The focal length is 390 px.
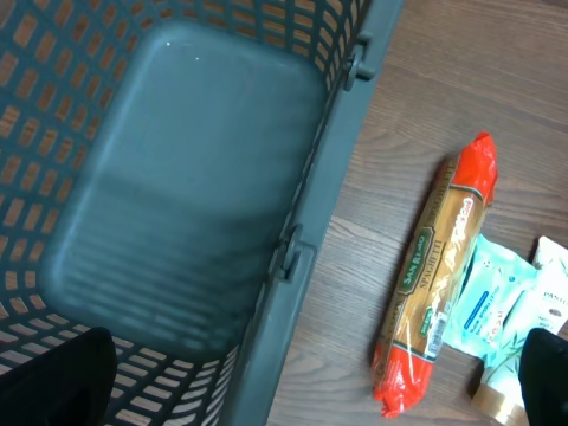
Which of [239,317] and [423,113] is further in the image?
[423,113]

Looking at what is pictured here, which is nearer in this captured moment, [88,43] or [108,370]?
[108,370]

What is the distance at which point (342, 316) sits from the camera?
17.20 inches

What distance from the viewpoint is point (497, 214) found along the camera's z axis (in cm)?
45.0

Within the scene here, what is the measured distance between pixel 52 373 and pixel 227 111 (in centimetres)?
40.6

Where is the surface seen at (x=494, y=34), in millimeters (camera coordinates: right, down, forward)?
(278, -236, 487)

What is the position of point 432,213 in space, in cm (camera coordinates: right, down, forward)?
(16.1, 0.1, 40.6)

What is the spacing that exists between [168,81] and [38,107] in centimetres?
15.7

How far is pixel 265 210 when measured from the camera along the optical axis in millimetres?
435

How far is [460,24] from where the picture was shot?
0.490 m

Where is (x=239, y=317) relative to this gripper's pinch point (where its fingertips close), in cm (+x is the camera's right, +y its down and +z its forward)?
(-5.3, 7.9, 32.3)

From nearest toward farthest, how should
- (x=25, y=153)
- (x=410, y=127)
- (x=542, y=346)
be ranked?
(x=542, y=346), (x=25, y=153), (x=410, y=127)

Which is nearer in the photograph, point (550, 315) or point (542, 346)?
point (542, 346)

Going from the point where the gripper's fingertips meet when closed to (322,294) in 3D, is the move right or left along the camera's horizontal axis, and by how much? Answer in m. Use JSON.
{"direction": "right", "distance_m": 0.039}

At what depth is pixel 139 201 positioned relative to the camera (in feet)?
1.448

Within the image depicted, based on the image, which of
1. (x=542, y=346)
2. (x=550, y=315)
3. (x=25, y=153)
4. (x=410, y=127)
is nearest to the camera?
(x=542, y=346)

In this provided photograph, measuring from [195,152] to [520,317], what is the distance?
1.321 ft

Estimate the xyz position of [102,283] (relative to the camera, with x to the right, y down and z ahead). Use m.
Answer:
(-0.195, 0.076, 0.429)

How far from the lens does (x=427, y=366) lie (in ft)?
1.214

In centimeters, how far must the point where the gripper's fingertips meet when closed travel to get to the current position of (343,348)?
36.2

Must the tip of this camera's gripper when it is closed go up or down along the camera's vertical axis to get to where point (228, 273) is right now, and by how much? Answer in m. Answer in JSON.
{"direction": "down", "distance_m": 0.033}

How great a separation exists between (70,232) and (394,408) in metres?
0.386

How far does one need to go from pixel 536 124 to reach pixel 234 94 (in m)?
0.381

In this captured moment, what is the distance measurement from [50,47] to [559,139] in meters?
0.560

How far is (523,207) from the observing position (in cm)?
45.0

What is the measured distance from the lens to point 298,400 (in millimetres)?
424

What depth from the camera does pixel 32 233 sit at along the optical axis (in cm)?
39.0
